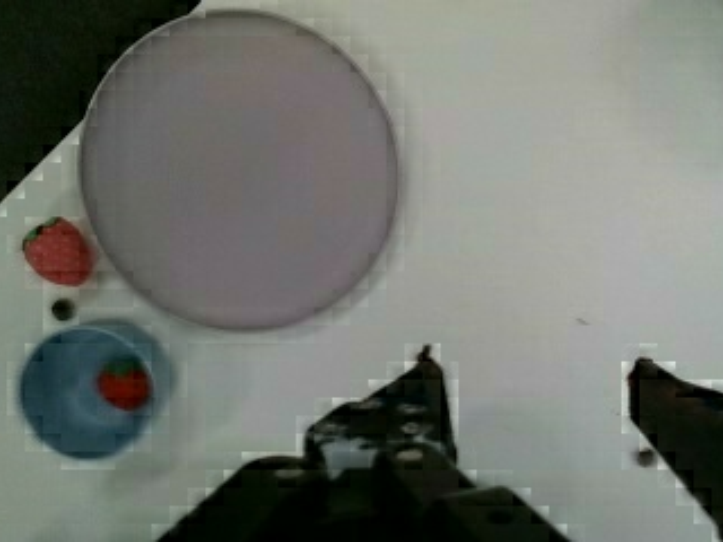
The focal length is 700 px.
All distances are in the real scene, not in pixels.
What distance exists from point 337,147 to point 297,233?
71 mm

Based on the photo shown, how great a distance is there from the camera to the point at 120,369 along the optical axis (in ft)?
1.756

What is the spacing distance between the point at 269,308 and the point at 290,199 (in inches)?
3.25

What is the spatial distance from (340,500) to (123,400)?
466mm

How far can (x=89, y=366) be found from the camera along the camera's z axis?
537 mm

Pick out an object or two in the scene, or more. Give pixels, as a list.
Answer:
- table (595, 204)

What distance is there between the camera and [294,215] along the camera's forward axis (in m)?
0.526

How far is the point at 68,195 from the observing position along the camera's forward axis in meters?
0.550

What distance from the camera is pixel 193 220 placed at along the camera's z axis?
52.8 centimetres

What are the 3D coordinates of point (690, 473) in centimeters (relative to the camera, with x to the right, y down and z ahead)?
(7.1, 4.4, 14.8)

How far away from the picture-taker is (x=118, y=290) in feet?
1.794

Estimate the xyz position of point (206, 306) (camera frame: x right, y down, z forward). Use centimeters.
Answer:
(-11.4, 2.6, 52.7)

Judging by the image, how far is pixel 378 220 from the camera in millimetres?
526

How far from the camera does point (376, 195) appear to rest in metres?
0.526

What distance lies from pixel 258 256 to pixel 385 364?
0.126 m
